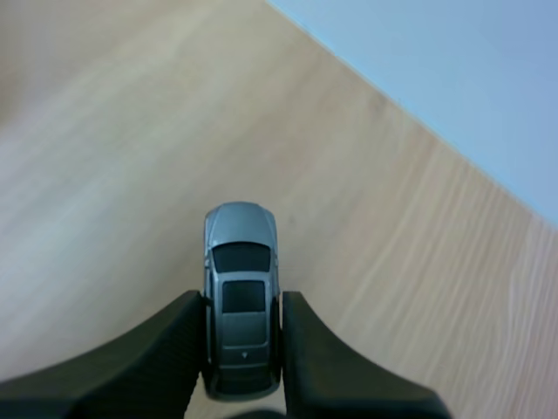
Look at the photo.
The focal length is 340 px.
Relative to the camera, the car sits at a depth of 111 mm.
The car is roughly 24 mm across.
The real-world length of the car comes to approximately 65 mm.
